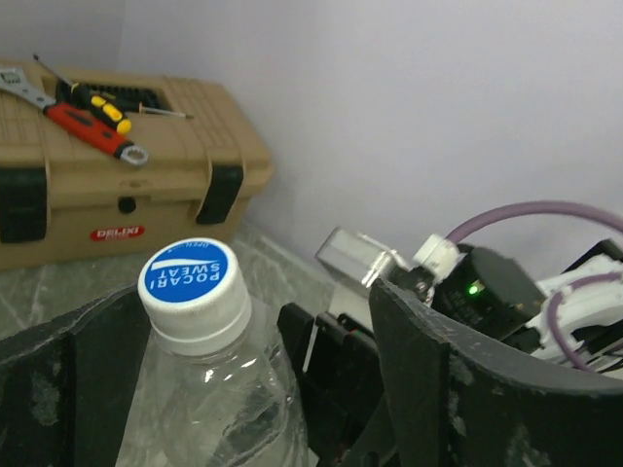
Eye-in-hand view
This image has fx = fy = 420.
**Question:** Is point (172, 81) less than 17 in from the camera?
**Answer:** No

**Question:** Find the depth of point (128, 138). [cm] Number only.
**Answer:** 52.6

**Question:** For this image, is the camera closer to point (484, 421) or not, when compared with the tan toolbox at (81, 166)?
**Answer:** Yes

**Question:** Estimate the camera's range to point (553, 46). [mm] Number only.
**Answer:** 552

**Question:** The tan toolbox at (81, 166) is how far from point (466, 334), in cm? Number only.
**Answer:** 50.4

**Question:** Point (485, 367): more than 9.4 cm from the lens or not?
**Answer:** No

